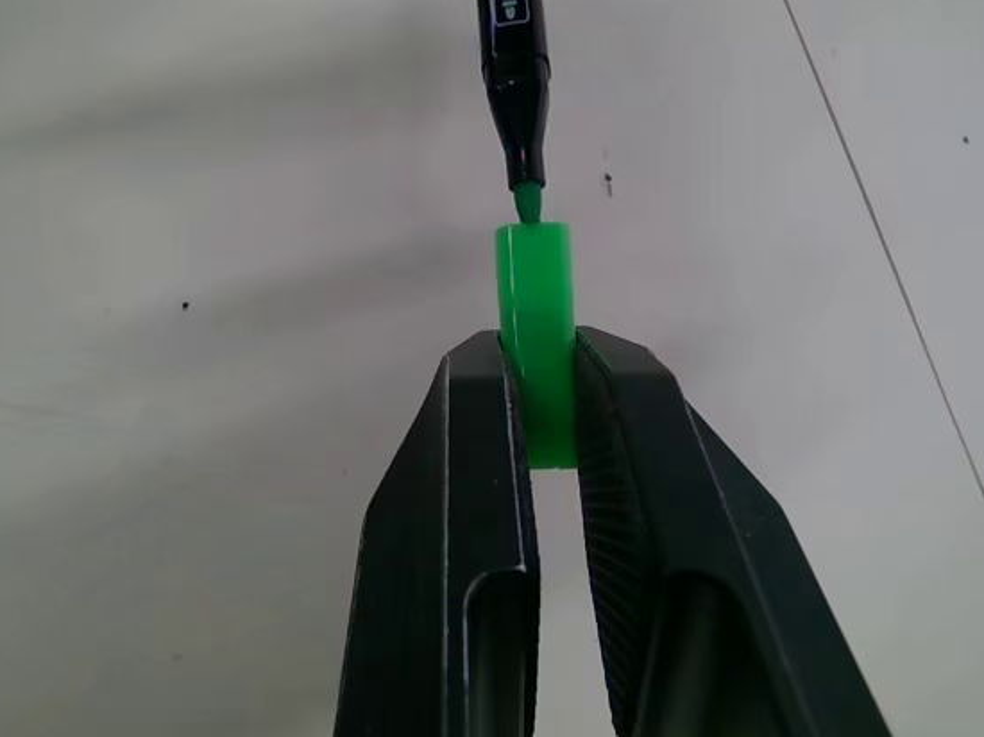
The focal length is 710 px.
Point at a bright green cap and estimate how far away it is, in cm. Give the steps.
Position in the image: (534, 253)
Edges: (531, 223), (546, 468)
Span in the image = sqrt((546 - 531)^2 + (468 - 223)^2) = 245 px
Real span ≈ 3.3 cm
Distance from the camera = focal length * real span / span in the image = 710 * 3.3 / 245 = 9.6 cm
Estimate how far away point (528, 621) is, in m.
0.061
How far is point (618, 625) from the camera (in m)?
0.068
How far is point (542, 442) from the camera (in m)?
0.092
